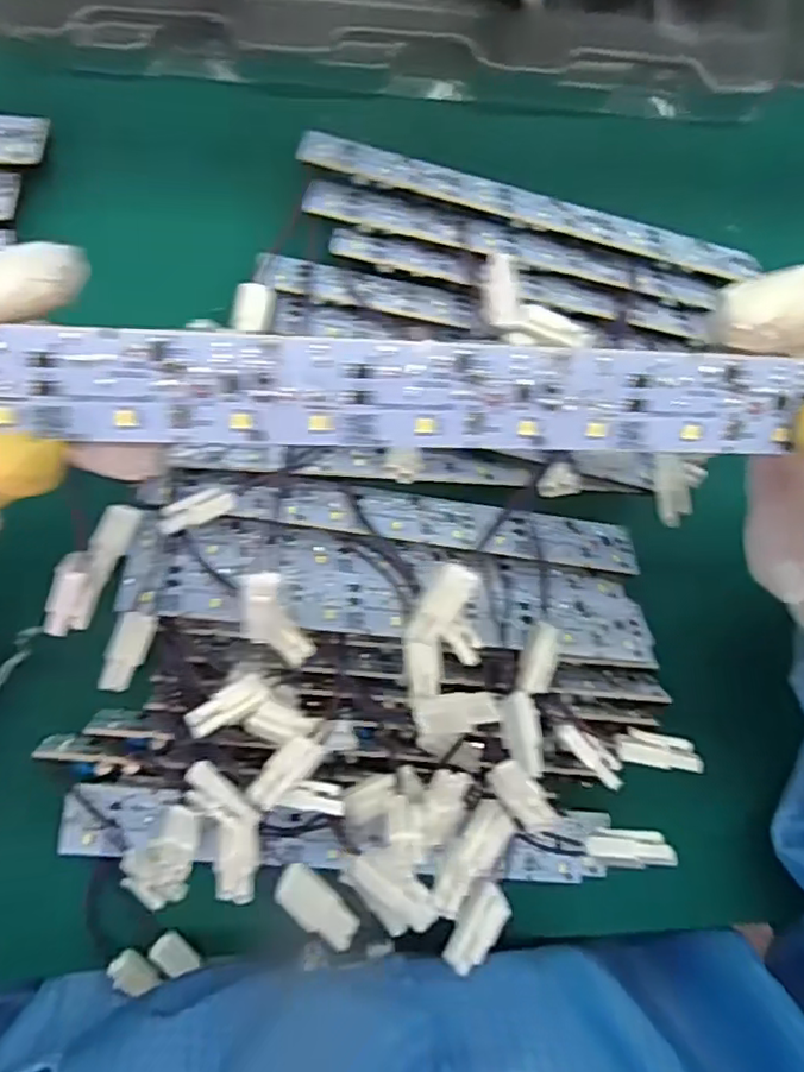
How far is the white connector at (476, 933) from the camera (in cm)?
22.6
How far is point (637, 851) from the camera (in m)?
0.23
